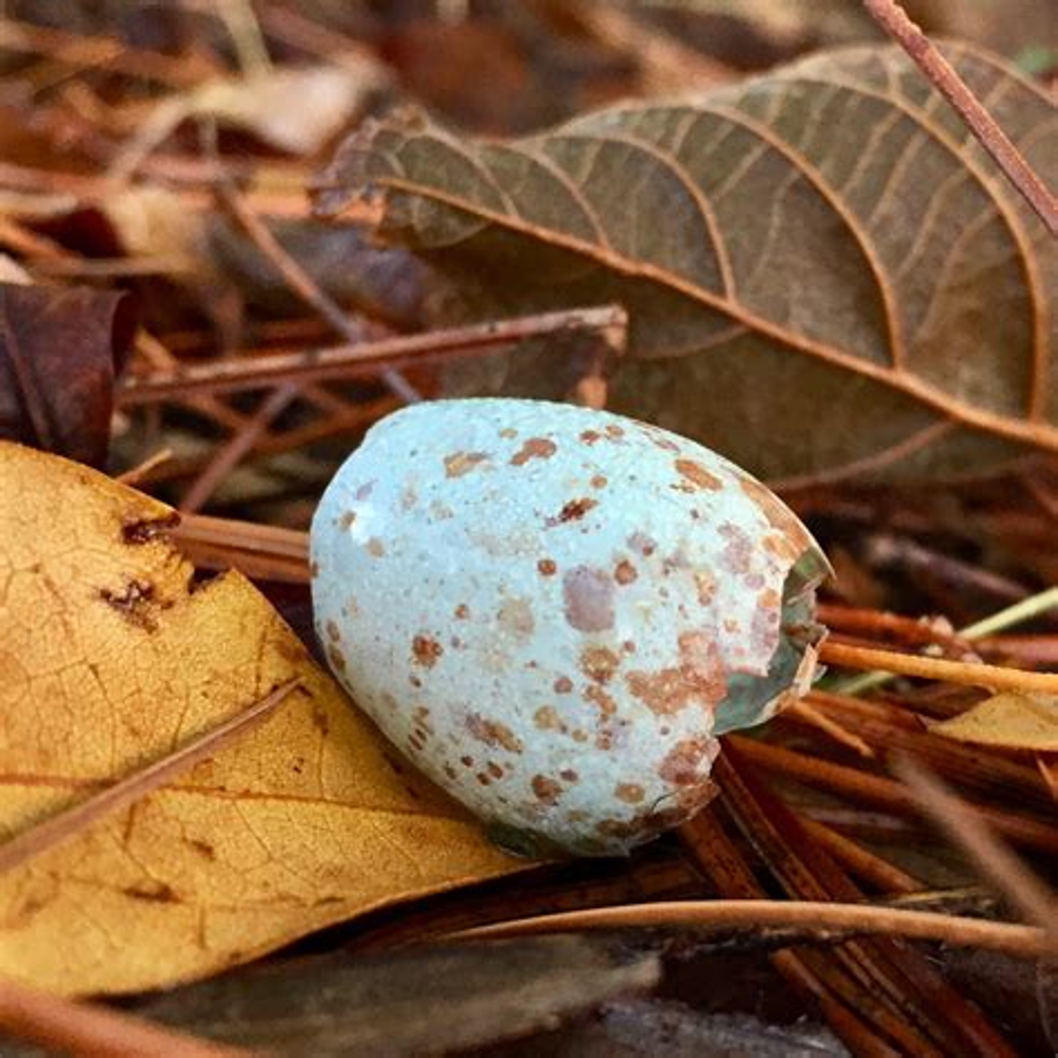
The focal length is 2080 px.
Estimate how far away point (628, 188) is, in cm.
12.6
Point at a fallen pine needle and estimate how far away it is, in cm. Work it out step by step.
Position in the image: (782, 918)
Opposite edges: (451, 936), (1045, 936)
Size in pixels = 1045 − 451 = 594 px
Actual size ≈ 2.7 cm
Depth = focal length × actual size / size in pixels = 2080 × 2.7 / 594 = 9.5 cm
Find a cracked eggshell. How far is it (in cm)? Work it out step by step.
Position in the image: (561, 610)
Opposite edges: (315, 521), (793, 695)
Size in pixels = √((793 − 315)² + (695 − 521)²) = 509 px
Actual size ≈ 2.3 cm
Depth = focal length × actual size / size in pixels = 2080 × 2.3 / 509 = 9.4 cm
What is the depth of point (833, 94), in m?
0.125
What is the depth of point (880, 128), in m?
0.125
